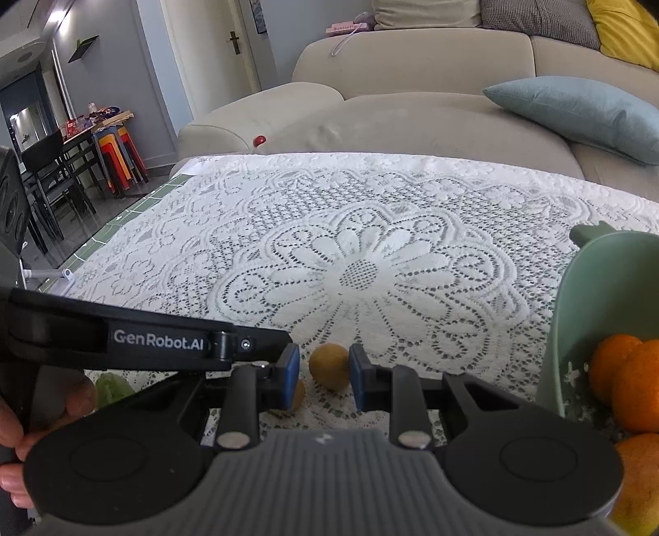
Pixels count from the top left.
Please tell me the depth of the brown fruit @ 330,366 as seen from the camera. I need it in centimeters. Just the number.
16.2

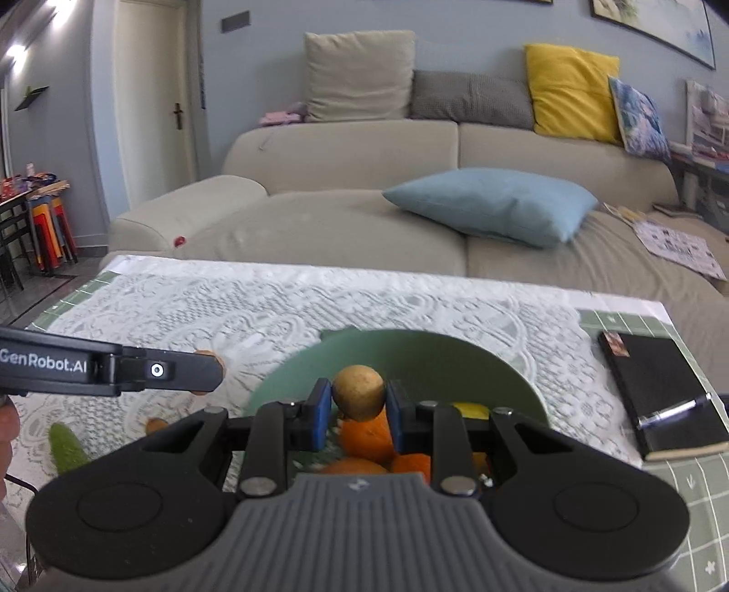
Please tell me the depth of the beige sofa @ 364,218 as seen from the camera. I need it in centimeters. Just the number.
79.5

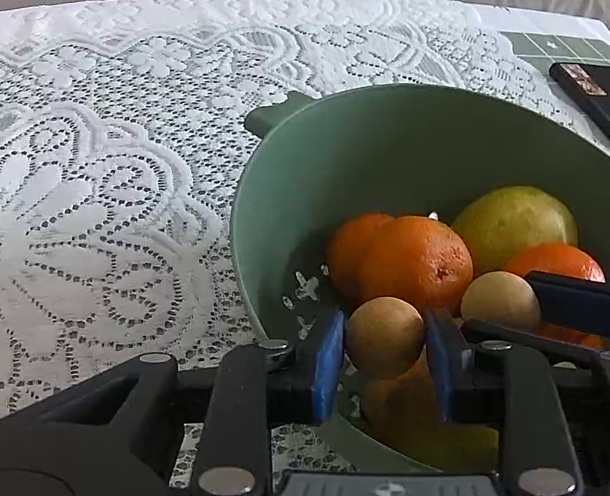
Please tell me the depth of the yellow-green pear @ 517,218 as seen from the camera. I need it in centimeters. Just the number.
23.0

